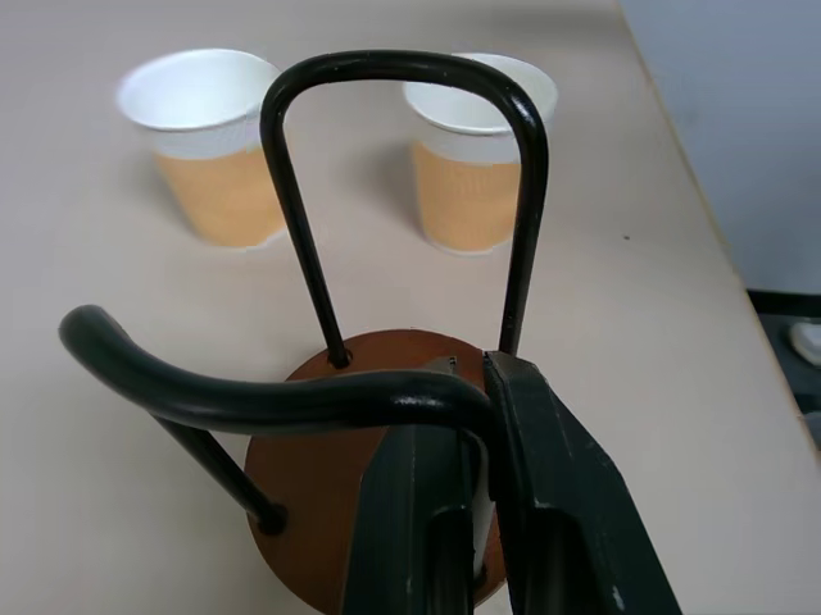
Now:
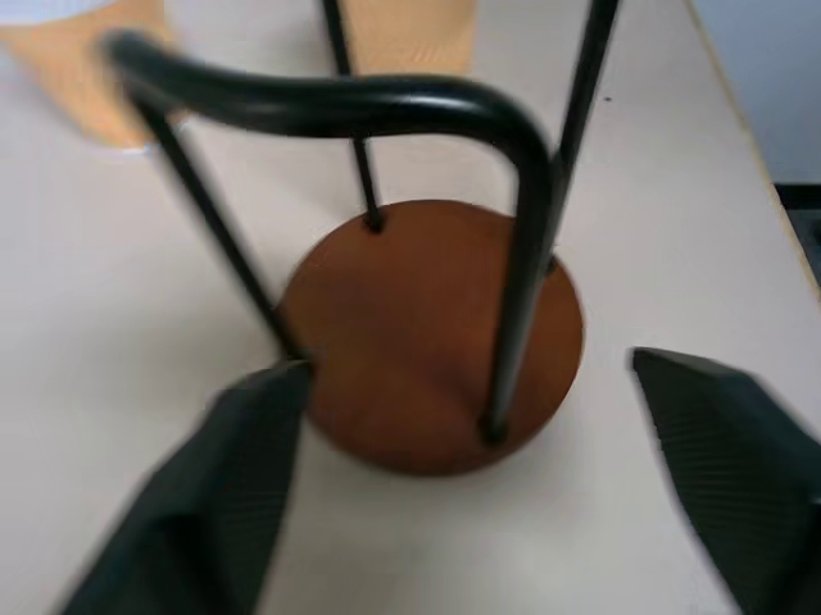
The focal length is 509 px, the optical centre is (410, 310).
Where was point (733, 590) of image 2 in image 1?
on the gripper
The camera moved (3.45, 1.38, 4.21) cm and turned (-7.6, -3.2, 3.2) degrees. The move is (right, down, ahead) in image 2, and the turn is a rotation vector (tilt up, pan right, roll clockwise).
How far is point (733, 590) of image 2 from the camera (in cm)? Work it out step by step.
Same point in image 1: it moves with the camera, so can't triangulate
Depth by eye ≈ 7.1 cm
